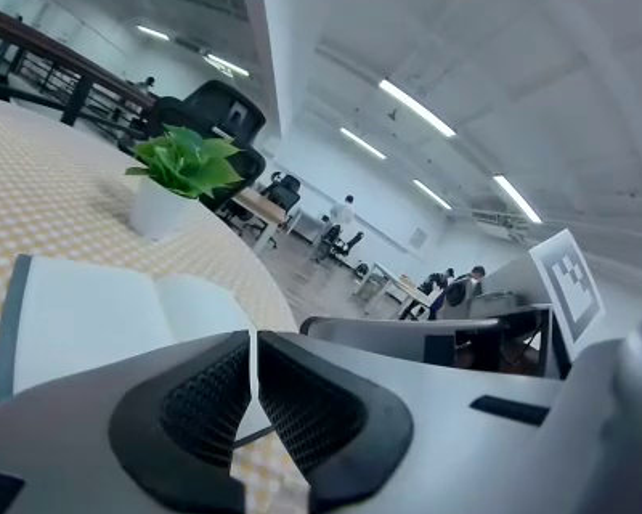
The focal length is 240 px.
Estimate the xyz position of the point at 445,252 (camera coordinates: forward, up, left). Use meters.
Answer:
(6.487, 0.032, -3.302)

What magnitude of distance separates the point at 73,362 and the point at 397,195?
643.3cm

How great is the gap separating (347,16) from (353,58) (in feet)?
3.01

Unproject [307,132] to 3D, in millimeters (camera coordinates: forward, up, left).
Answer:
(5167, 2853, 214)

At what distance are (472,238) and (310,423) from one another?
282.29 inches

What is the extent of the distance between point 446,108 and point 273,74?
3045 millimetres

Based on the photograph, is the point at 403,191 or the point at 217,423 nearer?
the point at 217,423

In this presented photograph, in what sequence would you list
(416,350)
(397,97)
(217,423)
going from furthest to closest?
(397,97) > (416,350) > (217,423)

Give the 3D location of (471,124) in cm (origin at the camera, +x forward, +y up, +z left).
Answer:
(373.9, 213.6, -274.8)

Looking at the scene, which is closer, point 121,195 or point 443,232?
point 121,195

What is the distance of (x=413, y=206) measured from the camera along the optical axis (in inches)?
242.54

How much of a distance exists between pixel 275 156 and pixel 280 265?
113.72 inches

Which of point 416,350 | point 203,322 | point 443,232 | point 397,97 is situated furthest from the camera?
point 443,232

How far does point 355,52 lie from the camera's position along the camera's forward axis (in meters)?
3.27

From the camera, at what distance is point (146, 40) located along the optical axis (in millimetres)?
3293

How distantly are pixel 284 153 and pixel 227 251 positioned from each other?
519.6 cm

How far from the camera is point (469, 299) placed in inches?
6.71

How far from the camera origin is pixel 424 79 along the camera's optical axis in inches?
128.33

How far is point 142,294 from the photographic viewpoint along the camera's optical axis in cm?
23.4

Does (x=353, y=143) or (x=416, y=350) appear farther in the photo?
(x=353, y=143)

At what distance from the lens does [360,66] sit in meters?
3.52

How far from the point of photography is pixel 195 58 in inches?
150.34

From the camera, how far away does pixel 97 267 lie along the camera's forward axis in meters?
0.21
